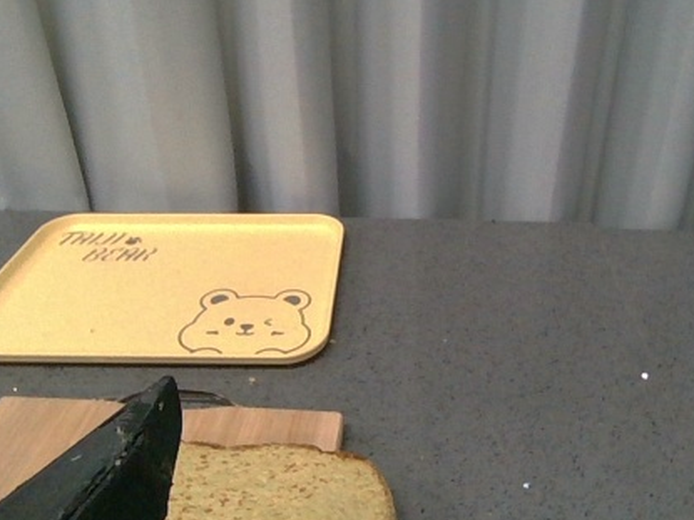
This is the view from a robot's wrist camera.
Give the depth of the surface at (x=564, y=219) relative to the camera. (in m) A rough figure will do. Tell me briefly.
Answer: Depth: 0.71 meters.
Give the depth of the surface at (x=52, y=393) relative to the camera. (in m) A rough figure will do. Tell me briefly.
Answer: Depth: 0.50 meters.
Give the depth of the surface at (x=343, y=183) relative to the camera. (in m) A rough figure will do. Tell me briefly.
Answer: Depth: 0.76 meters.
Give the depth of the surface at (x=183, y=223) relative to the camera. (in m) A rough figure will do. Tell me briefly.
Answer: Depth: 0.71 meters.
